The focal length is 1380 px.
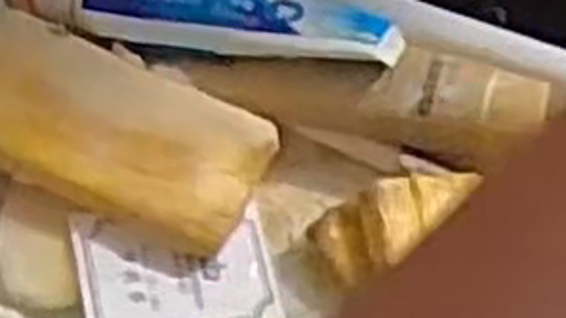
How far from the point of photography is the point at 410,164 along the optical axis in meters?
0.59

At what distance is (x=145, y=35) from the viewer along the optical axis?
1.964ft

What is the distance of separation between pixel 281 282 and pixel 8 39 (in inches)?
5.84

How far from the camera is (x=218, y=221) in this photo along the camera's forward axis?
21.90 inches

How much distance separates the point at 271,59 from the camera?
0.58 m

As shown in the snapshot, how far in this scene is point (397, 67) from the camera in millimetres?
575

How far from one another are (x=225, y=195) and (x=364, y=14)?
10.0 cm

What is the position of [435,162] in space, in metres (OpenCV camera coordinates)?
(0.065, 0.002, 0.589)

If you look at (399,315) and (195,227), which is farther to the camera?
(195,227)

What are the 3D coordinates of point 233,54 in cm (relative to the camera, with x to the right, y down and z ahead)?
(-2.1, -4.4, 58.3)

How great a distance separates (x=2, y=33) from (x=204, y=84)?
3.40 inches

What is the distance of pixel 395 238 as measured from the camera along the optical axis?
1.807 ft

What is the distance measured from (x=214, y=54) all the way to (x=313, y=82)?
0.146 ft

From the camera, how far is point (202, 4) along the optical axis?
589mm

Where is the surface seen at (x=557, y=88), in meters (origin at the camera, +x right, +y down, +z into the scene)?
(0.113, -0.029, 0.569)

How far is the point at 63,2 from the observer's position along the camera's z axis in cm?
59.8

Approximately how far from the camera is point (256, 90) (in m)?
0.58

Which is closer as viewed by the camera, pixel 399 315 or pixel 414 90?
pixel 399 315

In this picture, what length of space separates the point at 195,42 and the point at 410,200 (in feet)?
0.38

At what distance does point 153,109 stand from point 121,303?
0.08 metres
